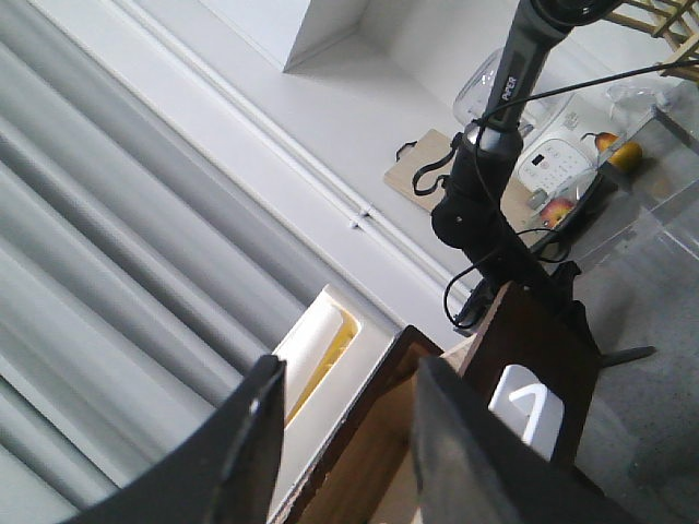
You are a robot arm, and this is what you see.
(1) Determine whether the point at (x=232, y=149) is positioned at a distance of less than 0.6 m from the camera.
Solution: Nope
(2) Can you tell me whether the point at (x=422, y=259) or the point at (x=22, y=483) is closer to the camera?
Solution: The point at (x=22, y=483)
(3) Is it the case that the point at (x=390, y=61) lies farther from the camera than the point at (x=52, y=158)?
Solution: Yep
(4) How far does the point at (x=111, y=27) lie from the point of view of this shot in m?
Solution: Around 1.28 m
